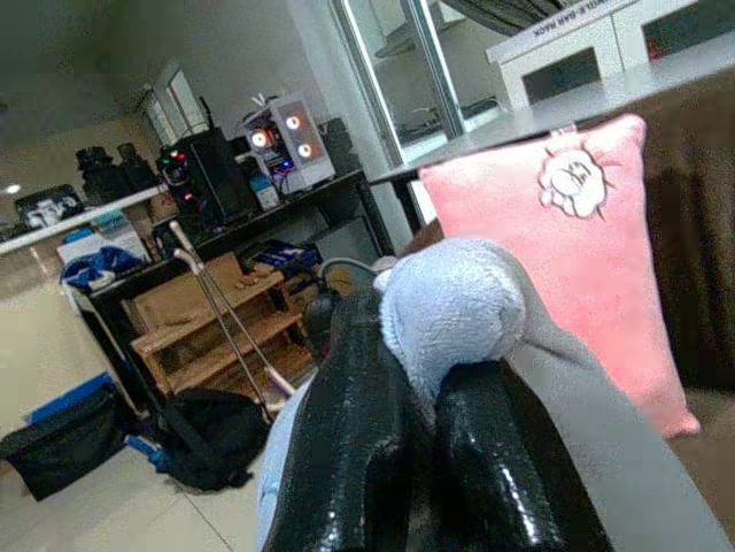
> If I'm looking through this camera, how far away is the spot at pixel (679,365) (m)? Leave out the unit.
0.591
> If I'm looking through this camera, how far away is the grey fabric at (454,316) (m)? Leave out the unit.
0.066
> If I'm looking through this camera, how far away is the spot at pixel (477,273) (m)? Leave out the unit.
0.069
> If I'm looking through this camera, how far away is the spot at pixel (598,55) (m)? Leave out the unit.
1.314
> If I'm looking through this camera, how far away is the spot at pixel (577,259) (m)? Leave out the unit.
0.523
> If I'm looking through this camera, how far away is the spot at pixel (485,246) (m)? Leave out the unit.
0.077
> Could you estimate how far the spot at pixel (609,244) is from the camera (m)? Leave out the unit.
0.518
> If you measured straight from the grey fabric at (454,316) to the spot at pixel (701,391) with a ruler, what would you get (m)? Leave out the unit.
0.676
